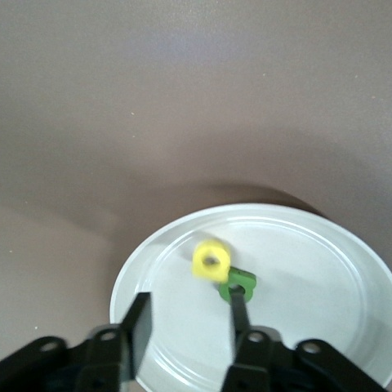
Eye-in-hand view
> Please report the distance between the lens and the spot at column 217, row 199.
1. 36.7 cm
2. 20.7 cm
2. 20.7 cm
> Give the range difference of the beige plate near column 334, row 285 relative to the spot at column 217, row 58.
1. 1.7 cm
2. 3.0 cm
2. 3.0 cm
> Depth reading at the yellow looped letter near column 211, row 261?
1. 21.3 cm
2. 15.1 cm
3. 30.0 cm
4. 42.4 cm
1. 21.3 cm
